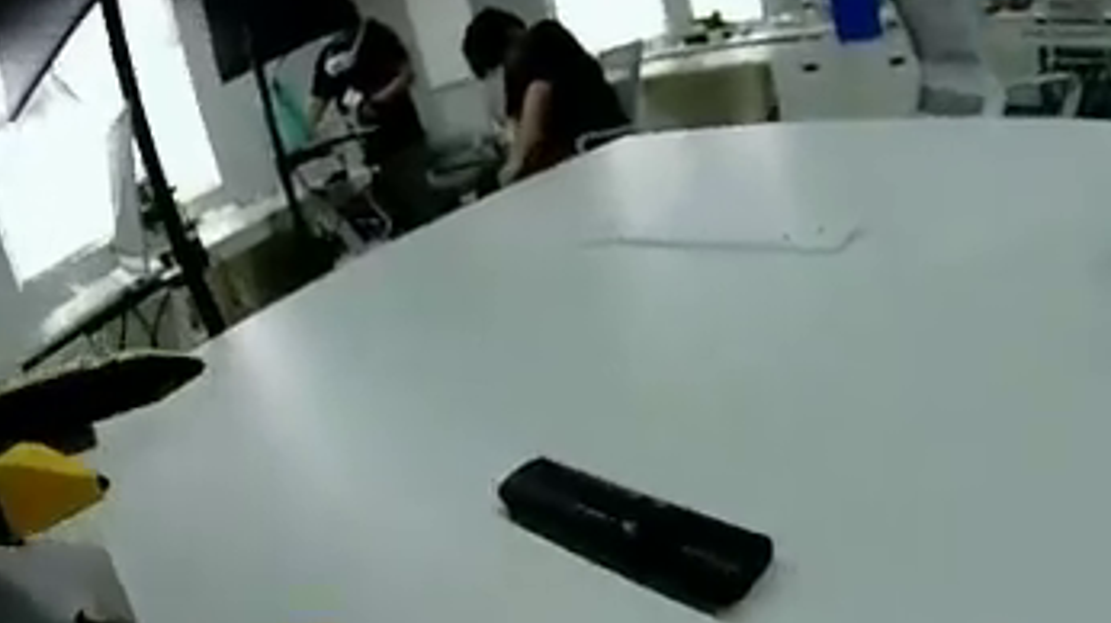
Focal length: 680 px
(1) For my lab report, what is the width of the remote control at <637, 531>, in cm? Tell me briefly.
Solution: The width across the remote control at <637, 531> works out to 3.7 cm.
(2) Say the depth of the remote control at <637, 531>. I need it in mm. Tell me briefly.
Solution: The depth of the remote control at <637, 531> is 288 mm.
